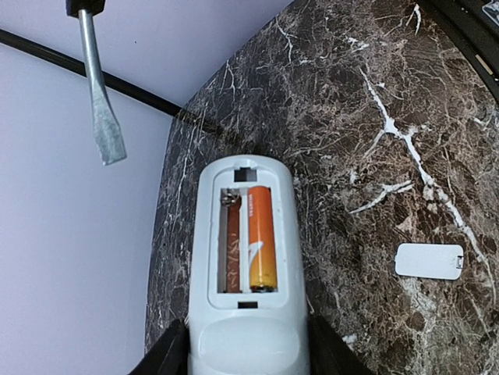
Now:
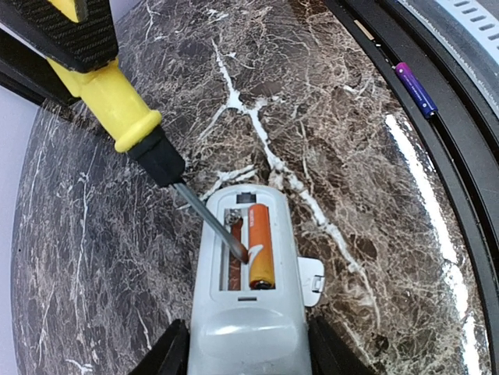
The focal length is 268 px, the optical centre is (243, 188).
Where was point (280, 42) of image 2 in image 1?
[421, 76]
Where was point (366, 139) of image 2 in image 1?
[491, 163]
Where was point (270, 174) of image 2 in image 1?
[424, 188]
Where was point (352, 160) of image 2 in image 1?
[482, 179]
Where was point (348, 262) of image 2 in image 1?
[477, 255]
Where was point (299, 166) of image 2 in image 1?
[445, 183]
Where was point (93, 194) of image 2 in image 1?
hidden
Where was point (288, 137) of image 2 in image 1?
[436, 159]
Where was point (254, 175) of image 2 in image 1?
[412, 188]
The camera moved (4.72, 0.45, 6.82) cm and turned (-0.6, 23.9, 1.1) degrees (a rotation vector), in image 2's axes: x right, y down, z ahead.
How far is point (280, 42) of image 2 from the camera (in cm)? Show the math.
In image 1: (421, 76)
Lens distortion: too large to triangulate
Estimated depth ≈ 21.0 cm
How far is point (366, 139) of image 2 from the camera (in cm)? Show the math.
In image 1: (491, 163)
Lens distortion: too large to triangulate
Estimated depth ≈ 15.3 cm
